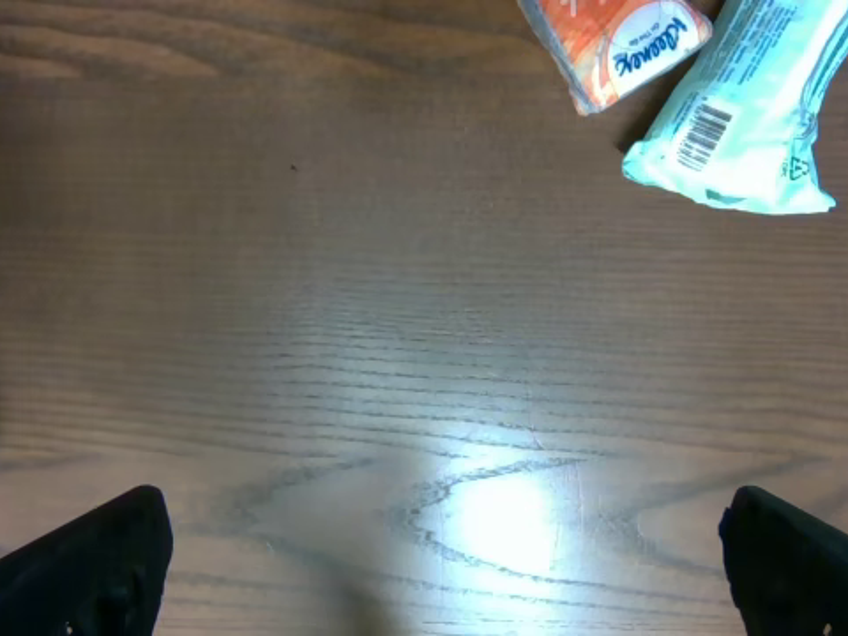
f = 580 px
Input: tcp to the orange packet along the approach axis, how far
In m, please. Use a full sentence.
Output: The forward offset of the orange packet from the gripper's fingertips along the tool axis is 0.160 m.
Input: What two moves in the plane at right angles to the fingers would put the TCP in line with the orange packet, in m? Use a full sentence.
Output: For a straight-on approach to the orange packet, shift the end effector 0.064 m to the right and 0.072 m up.
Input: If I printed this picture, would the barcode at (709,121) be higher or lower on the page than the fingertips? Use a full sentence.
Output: The barcode at (709,121) is higher in the picture.
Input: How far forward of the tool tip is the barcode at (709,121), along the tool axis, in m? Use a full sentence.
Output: The barcode at (709,121) lies ahead of the gripper tips, along the gripper axis, by 0.156 m.
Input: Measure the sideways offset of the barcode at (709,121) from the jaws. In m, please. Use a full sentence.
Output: The lateral shift required before the jaws line up with the barcode at (709,121) is 0.102 m to the right.
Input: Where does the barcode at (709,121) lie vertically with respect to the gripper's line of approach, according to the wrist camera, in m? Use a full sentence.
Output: From the hand camera's perspective, the barcode at (709,121) is offset from the gripper centerline by 0.045 m up.
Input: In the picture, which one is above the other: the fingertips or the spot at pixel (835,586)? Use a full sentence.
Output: The fingertips appear above the spot at pixel (835,586) in the picture.
